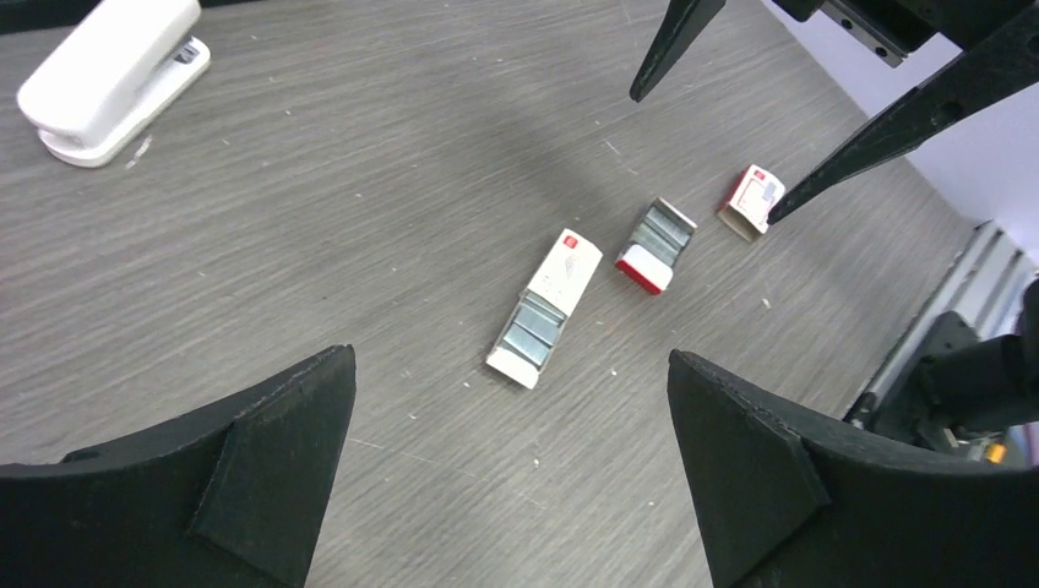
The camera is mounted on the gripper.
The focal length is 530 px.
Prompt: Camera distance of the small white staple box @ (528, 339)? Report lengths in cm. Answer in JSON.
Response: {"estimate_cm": 30.0}

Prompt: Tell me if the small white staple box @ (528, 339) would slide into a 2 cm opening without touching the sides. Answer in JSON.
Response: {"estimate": false}

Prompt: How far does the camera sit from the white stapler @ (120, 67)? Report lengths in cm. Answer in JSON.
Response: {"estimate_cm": 25.4}

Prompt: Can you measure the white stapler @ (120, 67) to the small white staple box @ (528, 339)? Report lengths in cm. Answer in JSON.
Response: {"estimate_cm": 24.5}

